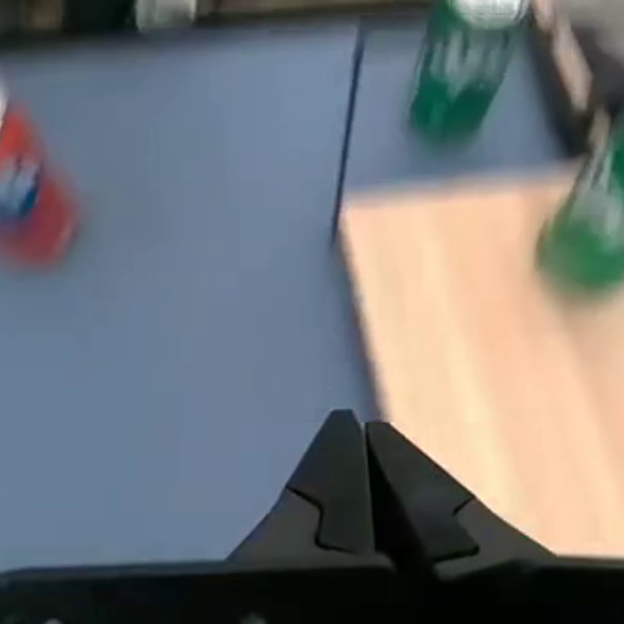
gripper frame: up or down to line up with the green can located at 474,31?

up

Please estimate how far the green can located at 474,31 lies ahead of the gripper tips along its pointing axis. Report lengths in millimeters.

341

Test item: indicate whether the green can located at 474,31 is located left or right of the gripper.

right

